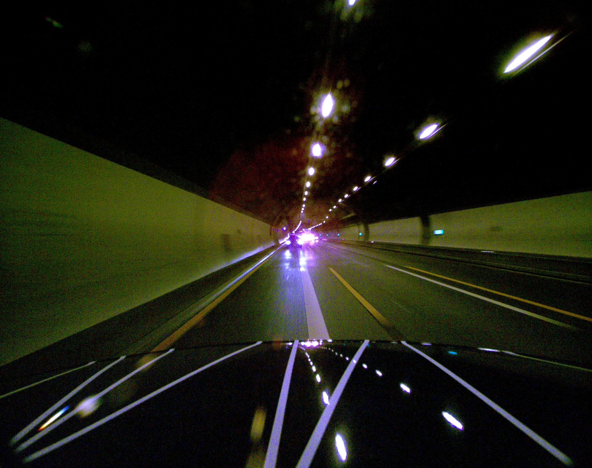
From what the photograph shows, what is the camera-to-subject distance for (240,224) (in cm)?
1378

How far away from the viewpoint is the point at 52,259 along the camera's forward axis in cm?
320

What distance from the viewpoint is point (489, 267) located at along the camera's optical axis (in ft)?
26.9

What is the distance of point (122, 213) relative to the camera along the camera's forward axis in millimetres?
4494

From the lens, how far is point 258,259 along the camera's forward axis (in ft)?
46.6

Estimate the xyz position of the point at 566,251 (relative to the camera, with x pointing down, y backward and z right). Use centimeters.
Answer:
(73, -1002, 1296)

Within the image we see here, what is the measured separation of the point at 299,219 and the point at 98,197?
50.6 m

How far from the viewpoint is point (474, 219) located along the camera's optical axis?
599 inches

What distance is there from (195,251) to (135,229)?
2.83 metres

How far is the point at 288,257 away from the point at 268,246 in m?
10.4

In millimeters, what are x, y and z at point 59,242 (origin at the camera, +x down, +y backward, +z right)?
(103, -3303, -3776)

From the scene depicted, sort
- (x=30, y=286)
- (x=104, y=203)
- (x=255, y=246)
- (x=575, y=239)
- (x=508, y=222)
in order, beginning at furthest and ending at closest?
(x=255, y=246)
(x=508, y=222)
(x=575, y=239)
(x=104, y=203)
(x=30, y=286)

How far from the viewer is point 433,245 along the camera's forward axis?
64.7ft

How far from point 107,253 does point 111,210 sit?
873mm

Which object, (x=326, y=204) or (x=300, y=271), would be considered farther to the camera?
(x=326, y=204)

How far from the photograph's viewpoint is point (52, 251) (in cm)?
319

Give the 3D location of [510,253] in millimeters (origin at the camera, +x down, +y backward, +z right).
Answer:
(1062, -12496, 12843)

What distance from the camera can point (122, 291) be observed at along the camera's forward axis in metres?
4.29

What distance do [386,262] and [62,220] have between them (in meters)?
12.2

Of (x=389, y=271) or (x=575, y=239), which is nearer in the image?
(x=389, y=271)

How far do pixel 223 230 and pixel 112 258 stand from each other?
6.44 metres

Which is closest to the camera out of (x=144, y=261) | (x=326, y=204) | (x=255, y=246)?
(x=144, y=261)

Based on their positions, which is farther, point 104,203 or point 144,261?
point 144,261
